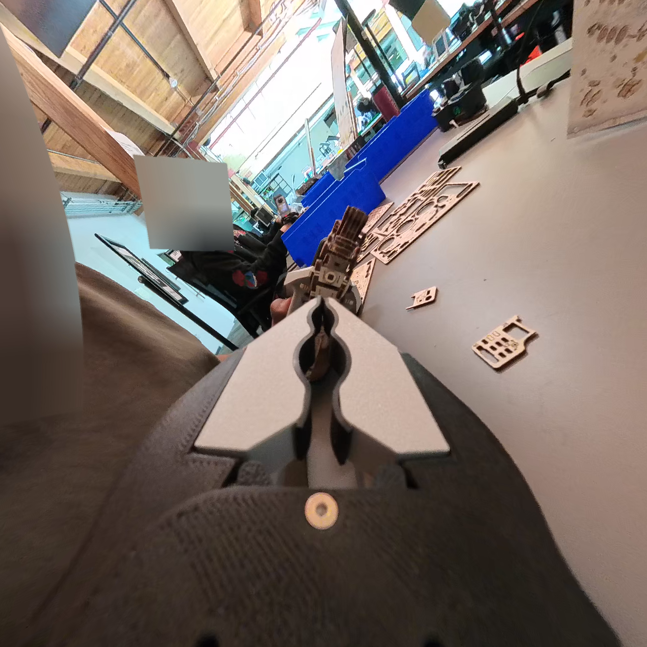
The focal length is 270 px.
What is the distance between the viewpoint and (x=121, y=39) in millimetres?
3084

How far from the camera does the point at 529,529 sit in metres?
0.05

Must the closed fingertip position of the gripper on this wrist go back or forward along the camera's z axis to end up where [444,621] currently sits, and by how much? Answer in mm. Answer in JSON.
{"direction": "back", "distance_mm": 114}

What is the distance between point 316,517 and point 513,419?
14.8cm

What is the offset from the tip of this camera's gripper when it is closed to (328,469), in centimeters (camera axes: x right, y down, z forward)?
(0.4, 13.4, 7.0)

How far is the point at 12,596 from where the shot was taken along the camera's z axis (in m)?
0.12

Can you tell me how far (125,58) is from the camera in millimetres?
3280

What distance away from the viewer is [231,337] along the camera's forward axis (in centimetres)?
393.0

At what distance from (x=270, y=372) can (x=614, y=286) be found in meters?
0.21

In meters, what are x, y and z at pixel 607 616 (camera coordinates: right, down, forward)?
(0.096, 0.099, 0.092)

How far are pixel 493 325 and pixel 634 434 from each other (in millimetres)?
100

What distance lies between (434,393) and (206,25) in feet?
19.36

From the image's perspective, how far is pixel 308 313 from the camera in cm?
11.7

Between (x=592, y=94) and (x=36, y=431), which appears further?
(x=592, y=94)

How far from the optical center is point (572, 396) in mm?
141

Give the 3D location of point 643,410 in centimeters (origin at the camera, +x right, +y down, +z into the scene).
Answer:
(14.0, 3.8, 11.9)

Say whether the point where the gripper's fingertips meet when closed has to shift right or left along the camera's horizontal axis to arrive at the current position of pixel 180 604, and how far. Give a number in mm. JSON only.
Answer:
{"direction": "left", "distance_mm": 21}

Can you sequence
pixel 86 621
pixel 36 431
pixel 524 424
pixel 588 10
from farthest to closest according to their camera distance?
1. pixel 588 10
2. pixel 36 431
3. pixel 524 424
4. pixel 86 621

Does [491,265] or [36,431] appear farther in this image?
[491,265]

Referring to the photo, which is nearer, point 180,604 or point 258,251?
point 180,604

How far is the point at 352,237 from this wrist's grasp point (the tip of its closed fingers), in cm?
5.2

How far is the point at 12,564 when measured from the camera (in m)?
0.13

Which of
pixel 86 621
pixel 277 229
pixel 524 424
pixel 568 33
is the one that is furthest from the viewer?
pixel 568 33

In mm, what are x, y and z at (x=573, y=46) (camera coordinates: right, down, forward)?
(238, -264, 258)

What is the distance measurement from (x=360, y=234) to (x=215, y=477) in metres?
0.17

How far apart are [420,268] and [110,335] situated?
34.0 cm

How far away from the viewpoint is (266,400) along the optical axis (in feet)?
0.25
